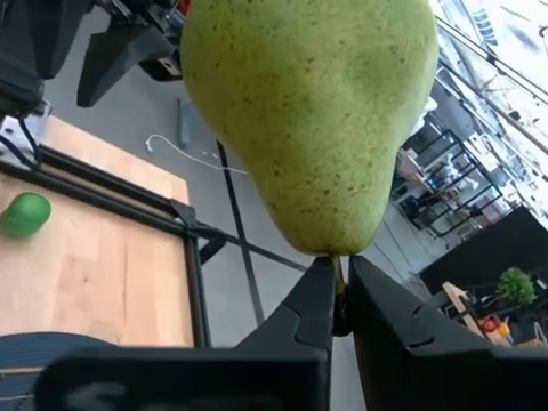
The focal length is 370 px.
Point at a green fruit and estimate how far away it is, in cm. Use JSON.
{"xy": [24, 216], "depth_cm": 46.0}
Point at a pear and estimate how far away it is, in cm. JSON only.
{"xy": [308, 70], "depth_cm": 8.9}
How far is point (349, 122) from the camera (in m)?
0.094
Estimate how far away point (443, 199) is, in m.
4.966
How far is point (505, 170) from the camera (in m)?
4.590
